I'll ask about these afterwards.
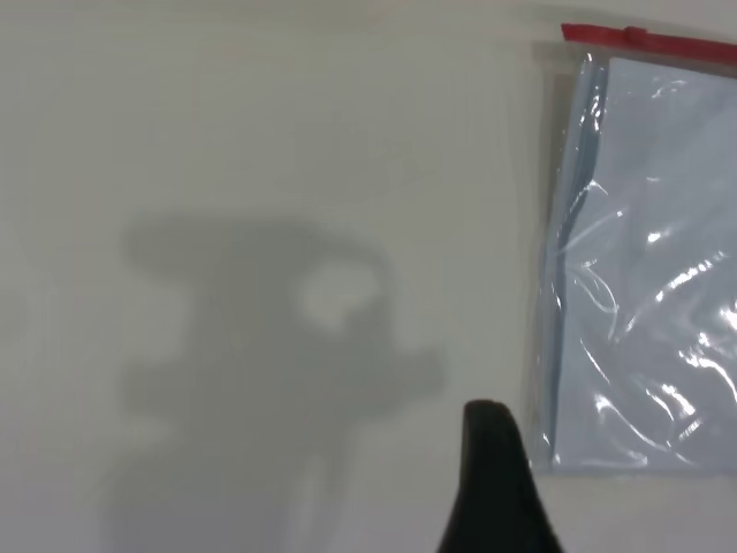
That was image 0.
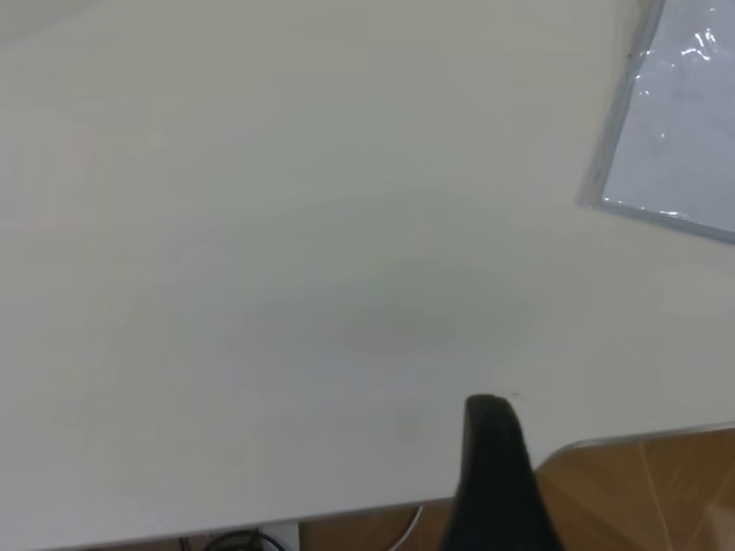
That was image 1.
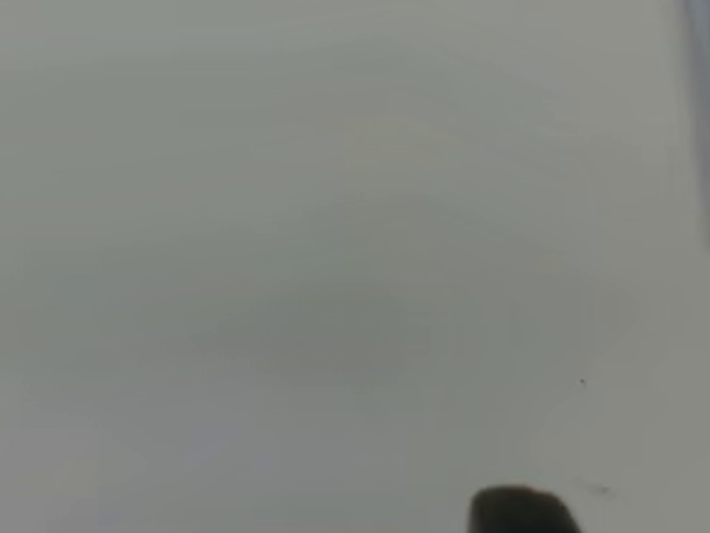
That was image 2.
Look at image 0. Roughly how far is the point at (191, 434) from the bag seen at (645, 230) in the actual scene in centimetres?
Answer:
26.2
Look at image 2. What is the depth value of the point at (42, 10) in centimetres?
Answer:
54.6
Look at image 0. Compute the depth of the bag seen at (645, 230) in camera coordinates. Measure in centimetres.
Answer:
38.5
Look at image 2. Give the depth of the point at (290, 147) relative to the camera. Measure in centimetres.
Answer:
52.6
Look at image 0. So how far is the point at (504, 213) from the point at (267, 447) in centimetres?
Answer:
17.5
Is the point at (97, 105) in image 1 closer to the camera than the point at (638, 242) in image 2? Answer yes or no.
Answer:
no
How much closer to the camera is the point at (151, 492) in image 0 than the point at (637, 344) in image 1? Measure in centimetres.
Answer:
13.2
